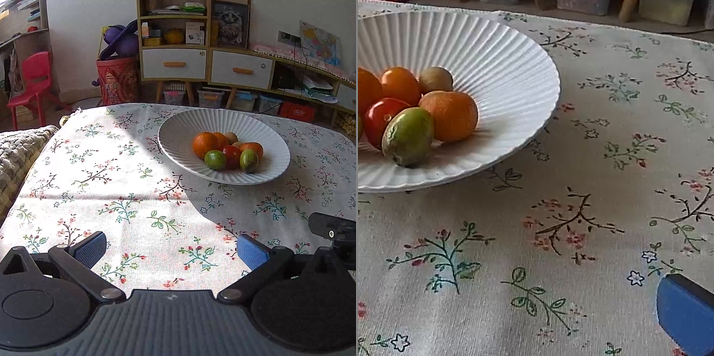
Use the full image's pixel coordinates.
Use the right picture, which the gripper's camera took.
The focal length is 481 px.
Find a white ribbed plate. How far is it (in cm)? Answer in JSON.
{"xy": [506, 65], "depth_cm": 33.8}
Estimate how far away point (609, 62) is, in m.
0.406
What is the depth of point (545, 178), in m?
0.292
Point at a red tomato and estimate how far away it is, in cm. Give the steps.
Position in the image: (385, 116)
Edges: (366, 137), (395, 98)
Size in the image = sqrt((395 - 366)**2 + (137 - 98)**2) = 49 px
Real size ~ 2.9 cm
Depth = focal length * real size / size in the image = 481 * 2.9 / 49 = 28.5 cm
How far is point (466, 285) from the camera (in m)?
0.231
